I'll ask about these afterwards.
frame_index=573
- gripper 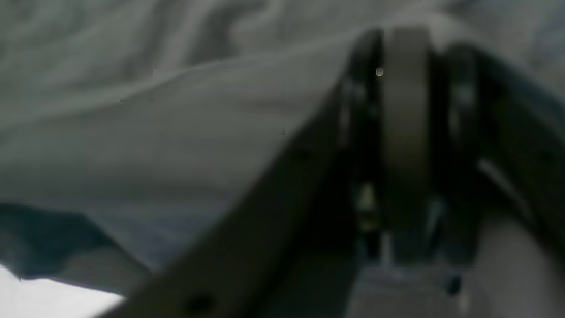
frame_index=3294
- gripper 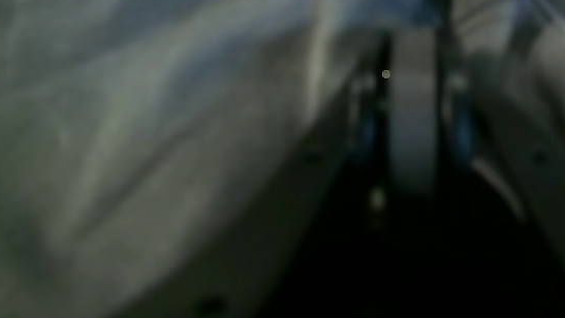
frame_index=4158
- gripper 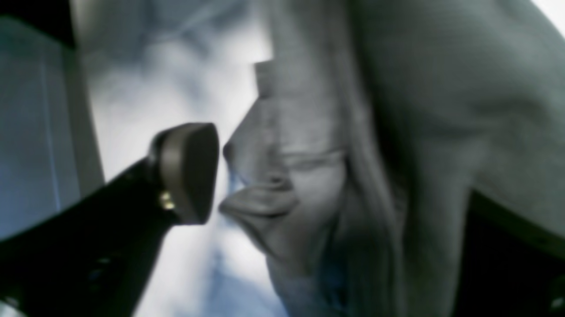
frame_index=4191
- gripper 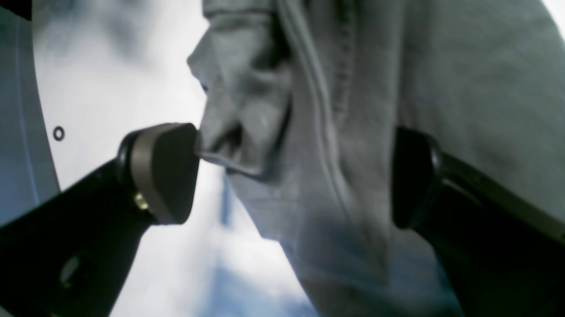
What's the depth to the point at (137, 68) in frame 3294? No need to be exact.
17 centimetres
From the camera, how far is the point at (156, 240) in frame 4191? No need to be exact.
15 centimetres
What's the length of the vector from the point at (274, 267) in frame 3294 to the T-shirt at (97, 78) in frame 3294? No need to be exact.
12 centimetres
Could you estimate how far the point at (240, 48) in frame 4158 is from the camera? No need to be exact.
11 centimetres
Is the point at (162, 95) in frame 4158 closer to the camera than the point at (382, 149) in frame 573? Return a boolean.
false
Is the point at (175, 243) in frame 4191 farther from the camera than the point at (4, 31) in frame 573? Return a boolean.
false
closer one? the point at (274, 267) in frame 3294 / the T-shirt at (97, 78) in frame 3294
the point at (274, 267) in frame 3294
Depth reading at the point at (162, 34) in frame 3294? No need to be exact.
17 centimetres
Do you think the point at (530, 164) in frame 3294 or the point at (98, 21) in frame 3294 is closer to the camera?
the point at (530, 164) in frame 3294
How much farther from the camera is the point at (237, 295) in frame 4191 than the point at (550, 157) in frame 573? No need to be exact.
6 centimetres
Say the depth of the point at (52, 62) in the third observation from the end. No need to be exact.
18 centimetres
